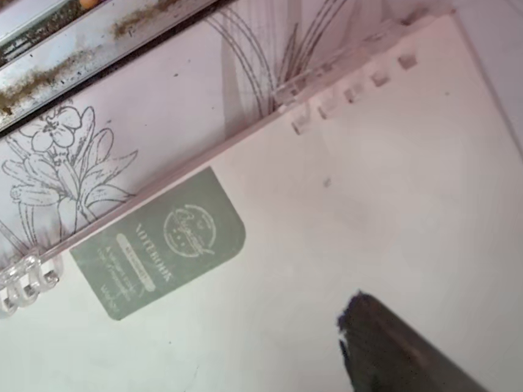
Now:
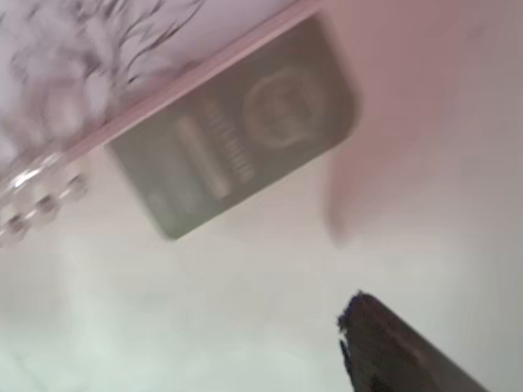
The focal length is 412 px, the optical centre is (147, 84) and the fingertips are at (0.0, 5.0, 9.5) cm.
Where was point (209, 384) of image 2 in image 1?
out of view
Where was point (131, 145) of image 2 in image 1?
[86, 251]
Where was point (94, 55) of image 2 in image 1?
[64, 188]
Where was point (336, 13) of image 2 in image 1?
[222, 168]
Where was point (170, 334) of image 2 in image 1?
[118, 391]
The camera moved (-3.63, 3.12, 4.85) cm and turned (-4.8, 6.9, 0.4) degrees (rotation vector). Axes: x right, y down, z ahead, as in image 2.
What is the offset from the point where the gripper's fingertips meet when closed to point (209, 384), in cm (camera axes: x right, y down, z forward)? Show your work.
Same point in image 1: out of view, so can't triangulate
Estimated depth ≈ 12.2 cm
Right of the camera ≈ 1.9 cm
Down from the camera ≈ 8.4 cm
From the fingertips = (right, down, depth) - fingertips = (1.9, 8.4, 12.2) - (0.0, 5.0, 9.5) = (1.9, 3.4, 2.7) cm
Between the fingers? no
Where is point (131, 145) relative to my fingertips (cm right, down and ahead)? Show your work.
Same point in image 1: (86, 251)
Lens distortion: small
Corrected for the turn = (86, 251) rotated by (4.8, -6.9, -0.4) degrees = (38, 216)
Parallax in x = 38 - 131 = -93 px
Pixels from centre = 38 - 147 = -109 px
Depth = (focal length * move right - pixels from centre * move ahead) / parallax = (412 * (-3.63) - (-109) * 4.85) / (-93) = (-1495.56 - (-528.65)) / (-93) = -966.91 / (-93) = 10.4 cm
Right of the camera = (x - centre x) * depth / focal length = (131 - 147) * 10.4 / 412 = -0.4 cm
Down from the camera = (y - centre y) * depth / focal length = (145 - 84) * 10.4 / 412 = 1.5 cm
From the fingertips = (right, down, depth) - fingertips = (-0.4, 1.5, 10.4) - (0.0, 5.0, 9.5) = (-0.4, -3.5, 0.9) cm
Between the fingers? no
